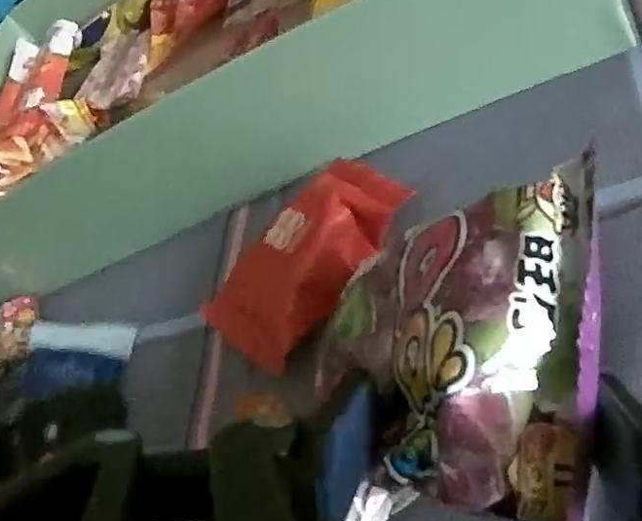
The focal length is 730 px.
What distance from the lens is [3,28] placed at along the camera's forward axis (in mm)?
474

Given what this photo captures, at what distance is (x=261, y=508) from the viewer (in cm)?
7.5

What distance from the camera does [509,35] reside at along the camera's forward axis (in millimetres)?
211

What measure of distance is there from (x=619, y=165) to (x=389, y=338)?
9.4 cm

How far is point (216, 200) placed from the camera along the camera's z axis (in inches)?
10.95

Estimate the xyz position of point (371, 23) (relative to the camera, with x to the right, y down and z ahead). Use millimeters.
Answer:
(14, -71, 210)

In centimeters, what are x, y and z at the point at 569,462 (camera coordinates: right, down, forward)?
(3.9, 3.4, 11.0)

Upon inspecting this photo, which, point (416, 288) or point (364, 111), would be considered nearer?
point (416, 288)

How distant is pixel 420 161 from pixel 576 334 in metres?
0.130

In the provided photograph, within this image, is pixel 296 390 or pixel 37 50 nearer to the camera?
pixel 296 390

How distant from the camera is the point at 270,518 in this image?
0.238 feet

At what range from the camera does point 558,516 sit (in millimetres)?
110

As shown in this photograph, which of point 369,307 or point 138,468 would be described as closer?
point 138,468

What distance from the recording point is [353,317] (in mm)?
158

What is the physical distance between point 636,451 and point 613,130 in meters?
0.133

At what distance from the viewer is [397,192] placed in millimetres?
222

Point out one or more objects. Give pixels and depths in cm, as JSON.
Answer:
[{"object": "red sachet", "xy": [300, 270], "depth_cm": 21.7}, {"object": "box", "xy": [281, 119], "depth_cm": 24.4}, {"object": "purple-and-green candy bag", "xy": [485, 343], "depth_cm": 12.4}]

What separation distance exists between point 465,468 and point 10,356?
0.838 feet
